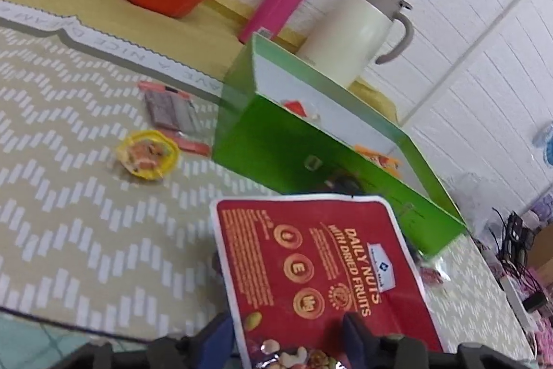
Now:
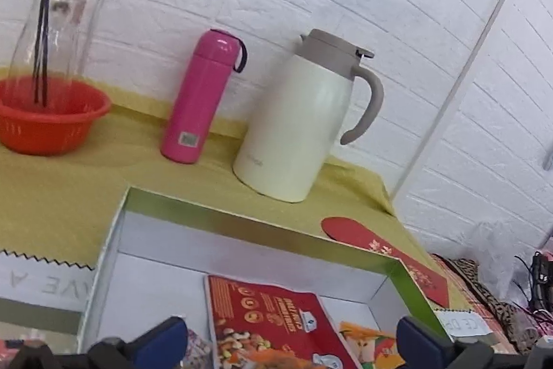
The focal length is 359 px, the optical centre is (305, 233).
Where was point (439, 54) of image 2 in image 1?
[461, 23]
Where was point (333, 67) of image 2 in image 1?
[381, 9]
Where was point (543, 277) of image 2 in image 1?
[515, 235]
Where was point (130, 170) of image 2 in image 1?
[222, 41]
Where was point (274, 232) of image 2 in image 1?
[334, 88]
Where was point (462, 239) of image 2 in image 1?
[450, 181]
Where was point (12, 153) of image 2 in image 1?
[135, 6]
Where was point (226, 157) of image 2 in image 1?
hidden
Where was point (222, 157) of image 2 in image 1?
hidden
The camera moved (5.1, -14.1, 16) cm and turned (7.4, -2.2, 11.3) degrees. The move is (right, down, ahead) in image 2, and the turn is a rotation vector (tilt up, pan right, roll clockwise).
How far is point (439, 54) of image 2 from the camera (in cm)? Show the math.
In image 1: (461, 23)
Lens distortion: too large to triangulate
Depth ≈ 61.4 cm
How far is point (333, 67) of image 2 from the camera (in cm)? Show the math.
In image 1: (381, 9)
Lens distortion: too large to triangulate
Depth ≈ 46.6 cm
